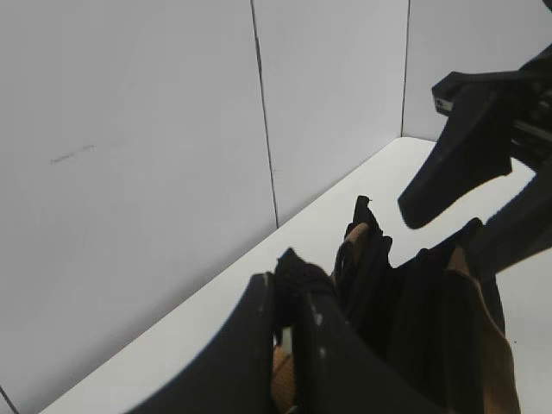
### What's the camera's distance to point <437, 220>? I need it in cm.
63.0 centimetres

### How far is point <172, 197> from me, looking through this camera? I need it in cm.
49.3 centimetres

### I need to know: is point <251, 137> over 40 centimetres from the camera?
Yes

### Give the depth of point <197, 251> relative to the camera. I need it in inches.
21.6 inches

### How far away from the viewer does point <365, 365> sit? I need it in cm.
7.5 centimetres

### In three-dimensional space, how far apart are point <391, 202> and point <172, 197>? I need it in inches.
14.3 inches

